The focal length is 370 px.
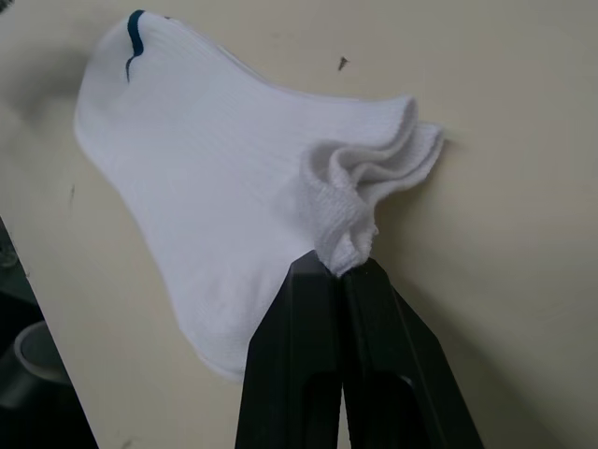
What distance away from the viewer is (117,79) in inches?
8.43

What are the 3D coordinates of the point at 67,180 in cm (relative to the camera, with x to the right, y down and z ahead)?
(-13.6, -2.6, 21.5)

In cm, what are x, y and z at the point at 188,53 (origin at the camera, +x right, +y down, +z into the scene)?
(-5.7, -8.8, 18.8)

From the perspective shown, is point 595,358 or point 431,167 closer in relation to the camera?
point 595,358

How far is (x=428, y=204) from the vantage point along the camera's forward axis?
0.104 meters

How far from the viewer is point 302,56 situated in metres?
0.159

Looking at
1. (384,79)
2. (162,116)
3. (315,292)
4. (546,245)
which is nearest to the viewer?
(315,292)

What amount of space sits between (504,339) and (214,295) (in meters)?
0.085

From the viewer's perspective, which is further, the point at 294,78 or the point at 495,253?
the point at 294,78

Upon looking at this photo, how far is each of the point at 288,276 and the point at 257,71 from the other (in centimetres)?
12.6

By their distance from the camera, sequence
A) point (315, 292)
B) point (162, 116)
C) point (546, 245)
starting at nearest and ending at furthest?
1. point (315, 292)
2. point (546, 245)
3. point (162, 116)

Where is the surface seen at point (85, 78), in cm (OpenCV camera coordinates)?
(-13.9, -9.5, 23.7)

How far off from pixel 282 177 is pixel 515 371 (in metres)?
0.085

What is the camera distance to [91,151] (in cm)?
20.6

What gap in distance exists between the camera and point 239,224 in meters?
0.129

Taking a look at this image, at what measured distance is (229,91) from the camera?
16.5 cm

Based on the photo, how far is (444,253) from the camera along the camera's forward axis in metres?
0.099

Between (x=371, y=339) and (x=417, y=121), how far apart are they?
0.236 ft

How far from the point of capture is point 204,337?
0.117 meters

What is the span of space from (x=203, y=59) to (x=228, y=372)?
0.148 metres

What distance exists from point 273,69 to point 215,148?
0.151 feet

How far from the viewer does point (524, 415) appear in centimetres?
8.2

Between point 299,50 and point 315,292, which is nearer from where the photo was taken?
point 315,292
